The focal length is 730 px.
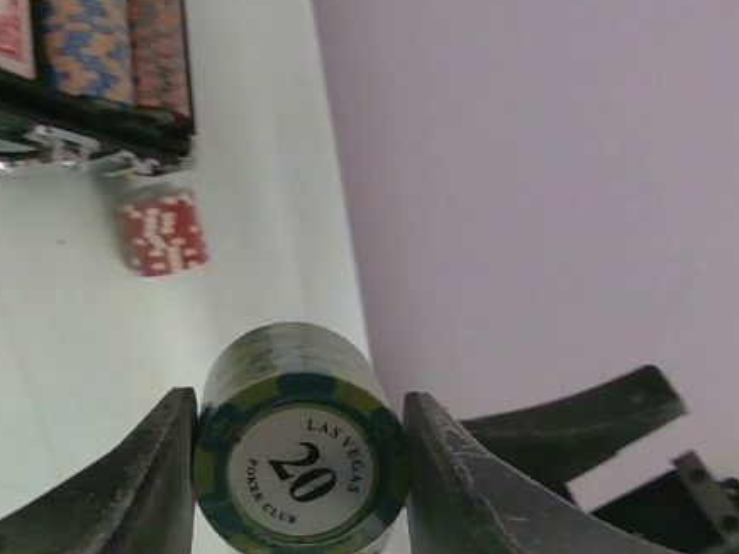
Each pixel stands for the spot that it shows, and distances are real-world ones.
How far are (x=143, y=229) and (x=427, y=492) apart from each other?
0.27 m

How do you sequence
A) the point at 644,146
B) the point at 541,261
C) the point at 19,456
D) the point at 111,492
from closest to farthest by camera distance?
the point at 111,492 < the point at 19,456 < the point at 644,146 < the point at 541,261

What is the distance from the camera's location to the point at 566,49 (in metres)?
0.68

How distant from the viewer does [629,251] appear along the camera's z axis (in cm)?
70.3

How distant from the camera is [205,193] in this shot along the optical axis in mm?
458

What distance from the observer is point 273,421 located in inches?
4.97

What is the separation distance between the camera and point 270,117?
562 mm

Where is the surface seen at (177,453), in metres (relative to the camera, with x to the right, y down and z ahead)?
(-0.031, 0.028, 0.114)

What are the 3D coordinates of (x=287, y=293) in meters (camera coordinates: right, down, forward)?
(-0.064, 0.013, 0.560)

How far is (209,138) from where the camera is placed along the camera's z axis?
469mm

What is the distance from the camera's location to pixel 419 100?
2.376 ft

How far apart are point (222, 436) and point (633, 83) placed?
63.0cm

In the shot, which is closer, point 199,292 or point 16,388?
point 16,388

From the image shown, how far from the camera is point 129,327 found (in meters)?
0.37

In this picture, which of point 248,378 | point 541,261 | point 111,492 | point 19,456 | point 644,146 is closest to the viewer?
point 111,492

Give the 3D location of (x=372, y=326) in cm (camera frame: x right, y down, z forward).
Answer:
(0.1, 5.4, 79.7)

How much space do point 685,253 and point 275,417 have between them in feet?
2.10

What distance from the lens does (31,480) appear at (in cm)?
29.7

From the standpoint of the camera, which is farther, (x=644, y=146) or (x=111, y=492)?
(x=644, y=146)

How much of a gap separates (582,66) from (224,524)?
0.63 metres

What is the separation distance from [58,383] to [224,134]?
22.7cm

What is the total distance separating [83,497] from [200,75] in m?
0.42

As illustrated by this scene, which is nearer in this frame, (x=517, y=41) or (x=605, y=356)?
(x=517, y=41)
